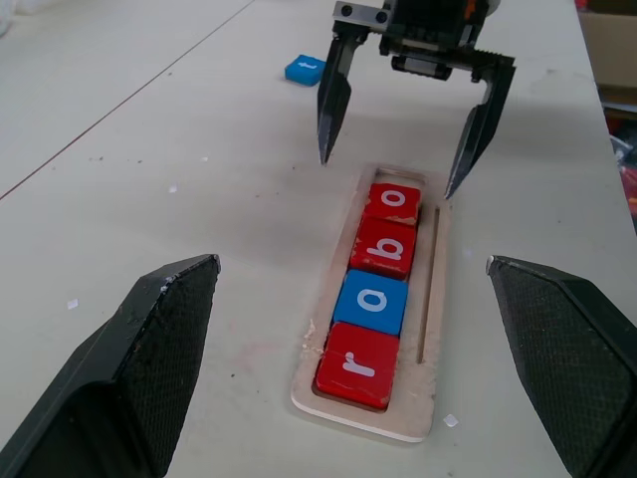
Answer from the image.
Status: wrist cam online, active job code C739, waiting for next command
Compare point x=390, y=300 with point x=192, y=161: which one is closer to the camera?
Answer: point x=390, y=300
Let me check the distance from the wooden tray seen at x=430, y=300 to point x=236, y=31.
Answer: 36.4 cm
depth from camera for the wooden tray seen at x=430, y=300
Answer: 18.9 cm
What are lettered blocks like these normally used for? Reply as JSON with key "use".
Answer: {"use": "spelling out words"}
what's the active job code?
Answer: C739
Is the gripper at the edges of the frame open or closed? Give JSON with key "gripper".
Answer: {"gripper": "open"}
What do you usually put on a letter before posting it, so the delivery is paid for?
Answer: A postage stamp
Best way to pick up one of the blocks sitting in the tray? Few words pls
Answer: Grip opposite sides, lift straight up
